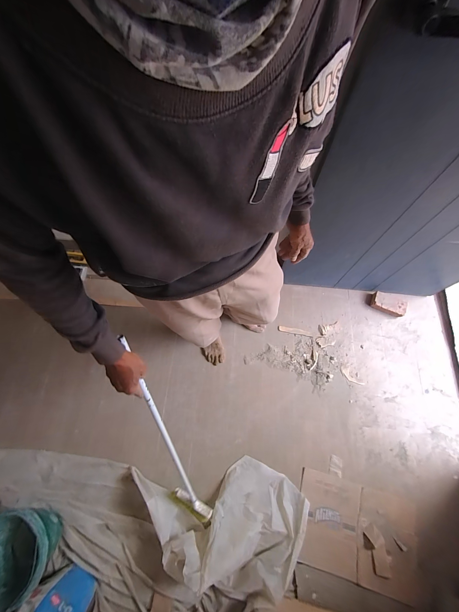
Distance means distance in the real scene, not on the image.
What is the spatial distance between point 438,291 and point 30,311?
2.156 meters

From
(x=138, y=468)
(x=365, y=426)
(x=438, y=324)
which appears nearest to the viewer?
(x=138, y=468)

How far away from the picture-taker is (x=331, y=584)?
0.857 metres

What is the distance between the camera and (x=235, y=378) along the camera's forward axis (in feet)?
3.680

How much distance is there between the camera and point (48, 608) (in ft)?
2.385

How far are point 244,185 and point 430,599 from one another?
1.444m

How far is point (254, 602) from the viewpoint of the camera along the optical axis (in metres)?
0.779

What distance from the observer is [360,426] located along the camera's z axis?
105.7cm

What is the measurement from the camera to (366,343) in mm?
1181

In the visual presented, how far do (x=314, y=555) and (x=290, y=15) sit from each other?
4.512 feet

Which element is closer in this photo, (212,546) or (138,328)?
(212,546)

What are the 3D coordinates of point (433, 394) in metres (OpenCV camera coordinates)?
(0.936, 0.409, 1.106)

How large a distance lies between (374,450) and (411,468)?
15.1 cm

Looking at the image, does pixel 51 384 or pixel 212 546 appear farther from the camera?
pixel 51 384

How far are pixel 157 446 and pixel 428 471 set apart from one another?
1132mm

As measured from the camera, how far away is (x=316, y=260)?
1063 mm

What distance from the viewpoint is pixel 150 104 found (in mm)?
137

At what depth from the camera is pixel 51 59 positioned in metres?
0.115

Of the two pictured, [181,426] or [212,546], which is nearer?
[212,546]

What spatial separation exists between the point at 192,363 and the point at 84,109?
1093mm

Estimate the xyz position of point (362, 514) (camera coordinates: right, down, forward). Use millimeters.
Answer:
(520, 818, 932)

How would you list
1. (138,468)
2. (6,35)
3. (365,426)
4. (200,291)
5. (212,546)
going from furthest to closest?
(365,426)
(138,468)
(212,546)
(200,291)
(6,35)

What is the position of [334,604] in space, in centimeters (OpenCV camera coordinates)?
(36.7, 104.8, 83.0)
